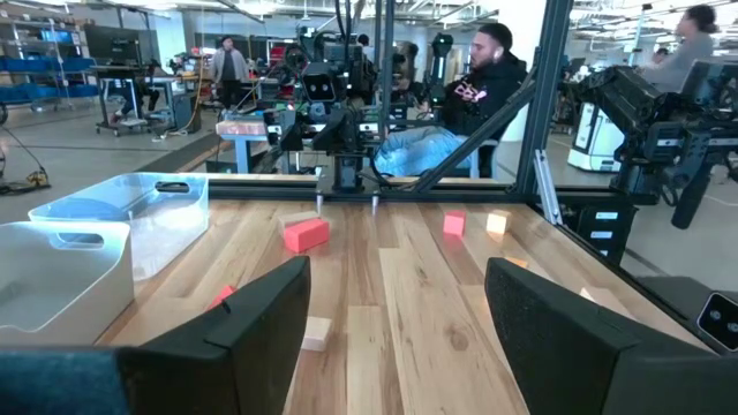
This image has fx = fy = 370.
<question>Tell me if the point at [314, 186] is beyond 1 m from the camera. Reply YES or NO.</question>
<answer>NO</answer>
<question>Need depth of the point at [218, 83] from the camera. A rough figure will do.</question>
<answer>The camera is 3.7 m from the point at [218, 83].</answer>
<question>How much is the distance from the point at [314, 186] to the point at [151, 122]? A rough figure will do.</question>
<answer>Around 4.3 m.</answer>
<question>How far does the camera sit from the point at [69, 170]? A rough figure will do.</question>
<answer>It's about 3.3 m away.</answer>
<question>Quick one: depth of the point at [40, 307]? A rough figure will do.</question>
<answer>About 0.4 m.</answer>
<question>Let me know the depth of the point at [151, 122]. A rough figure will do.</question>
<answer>4.2 m.</answer>
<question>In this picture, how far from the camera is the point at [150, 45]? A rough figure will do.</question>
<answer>Estimated at 3.8 m.</answer>
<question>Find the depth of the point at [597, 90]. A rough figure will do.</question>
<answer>It's 0.8 m away.</answer>
